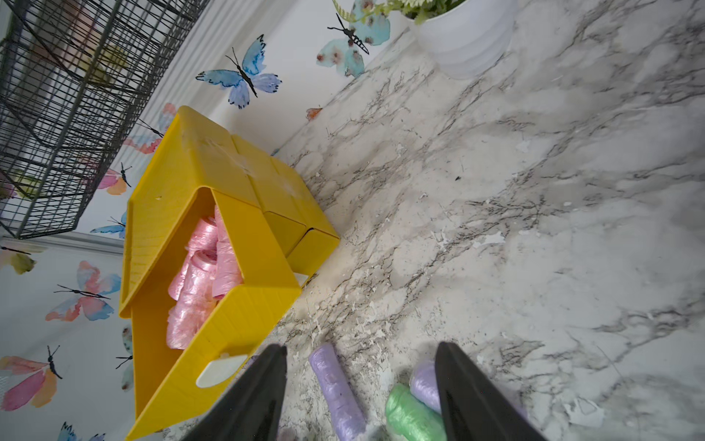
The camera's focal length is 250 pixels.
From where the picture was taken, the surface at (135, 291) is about 275 millimeters away.
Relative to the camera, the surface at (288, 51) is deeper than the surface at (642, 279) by 238 millimeters.
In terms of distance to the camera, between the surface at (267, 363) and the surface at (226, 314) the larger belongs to the surface at (226, 314).
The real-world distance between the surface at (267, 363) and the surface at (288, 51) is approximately 498 millimeters.
